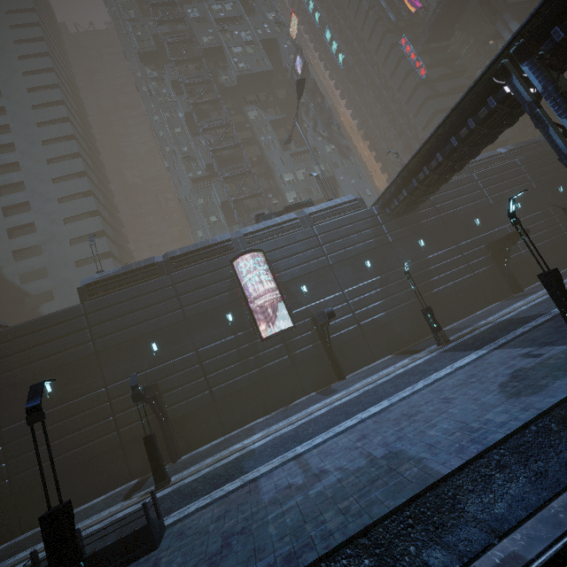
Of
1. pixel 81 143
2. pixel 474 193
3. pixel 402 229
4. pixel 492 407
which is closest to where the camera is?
pixel 492 407

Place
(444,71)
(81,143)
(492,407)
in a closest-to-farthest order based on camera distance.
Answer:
(492,407)
(81,143)
(444,71)

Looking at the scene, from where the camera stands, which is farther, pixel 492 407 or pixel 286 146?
pixel 286 146

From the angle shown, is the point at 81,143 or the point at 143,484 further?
the point at 81,143

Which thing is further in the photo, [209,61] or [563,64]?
[209,61]

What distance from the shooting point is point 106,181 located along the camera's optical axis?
4891 cm

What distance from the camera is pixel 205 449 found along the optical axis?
17.4 meters

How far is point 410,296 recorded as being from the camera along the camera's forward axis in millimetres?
23469

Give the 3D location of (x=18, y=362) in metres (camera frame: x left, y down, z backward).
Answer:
(16.91, 5.05, -18.06)

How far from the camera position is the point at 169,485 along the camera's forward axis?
13508 millimetres

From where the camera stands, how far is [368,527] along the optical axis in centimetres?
569

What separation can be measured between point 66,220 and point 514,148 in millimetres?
52886

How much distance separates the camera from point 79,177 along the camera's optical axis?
37.9 m

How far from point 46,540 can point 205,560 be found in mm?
3714

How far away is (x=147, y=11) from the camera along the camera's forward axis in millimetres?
50156

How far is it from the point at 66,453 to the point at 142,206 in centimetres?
6460

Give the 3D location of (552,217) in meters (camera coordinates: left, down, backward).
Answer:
(-26.70, -6.56, -28.16)

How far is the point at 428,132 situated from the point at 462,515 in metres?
56.6

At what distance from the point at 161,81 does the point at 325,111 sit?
25.6 meters

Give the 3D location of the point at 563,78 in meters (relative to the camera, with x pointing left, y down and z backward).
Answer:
(-13.60, -9.98, -13.80)

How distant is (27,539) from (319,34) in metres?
89.7

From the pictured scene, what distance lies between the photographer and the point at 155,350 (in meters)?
19.6

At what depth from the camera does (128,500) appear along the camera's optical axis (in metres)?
14.0
